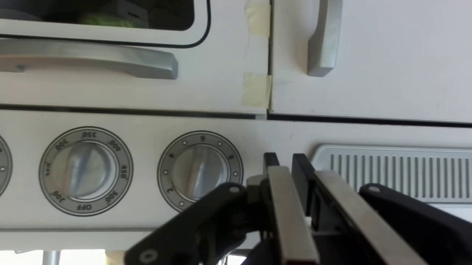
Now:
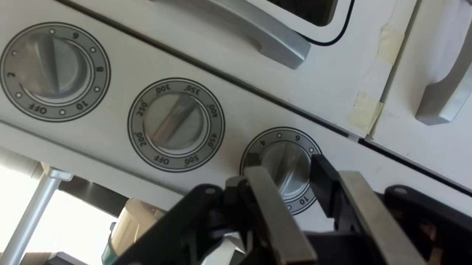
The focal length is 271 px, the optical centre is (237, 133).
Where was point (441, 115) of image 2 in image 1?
[321, 65]
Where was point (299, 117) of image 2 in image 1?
[197, 119]
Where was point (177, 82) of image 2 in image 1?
[72, 134]
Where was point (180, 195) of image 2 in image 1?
[111, 232]
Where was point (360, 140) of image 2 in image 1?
[268, 117]
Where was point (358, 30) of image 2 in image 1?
[222, 18]
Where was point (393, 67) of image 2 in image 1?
[269, 37]
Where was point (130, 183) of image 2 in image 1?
[62, 239]
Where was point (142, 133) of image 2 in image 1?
[57, 191]
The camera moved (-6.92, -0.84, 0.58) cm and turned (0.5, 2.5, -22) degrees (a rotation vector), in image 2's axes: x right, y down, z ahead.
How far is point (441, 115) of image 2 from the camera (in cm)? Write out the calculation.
Match in image 1: (321, 65)
Lens distortion: small
Without the rotation = (321, 65) rotated by (-0.5, -2.5, 22) degrees = (327, 102)
Parallax in x = 327 - 441 = -114 px
Pixels from centre = 327 - 237 = 90 px
Depth = (focal length * move right - pixels from centre * move ahead) / parallax = (271 * (-6.92) - 90 * 0.58) / (-114) = (-1875.32 - 52.2) / (-114) = -1927.52 / (-114) = 16.9 cm
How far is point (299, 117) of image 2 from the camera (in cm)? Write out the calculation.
Match in image 1: (197, 119)
Lens distortion: small
Without the rotation = (197, 119) rotated by (-0.5, -2.5, 22) degrees = (193, 105)
Parallax in x = 193 - 299 = -106 px
Pixels from centre = 193 - 237 = -44 px
Depth = (focal length * move right - pixels from centre * move ahead) / parallax = (271 * (-6.92) - (-44) * 0.58) / (-106) = (-1875.32 - (-25.52)) / (-106) = -1849.8 / (-106) = 17.5 cm
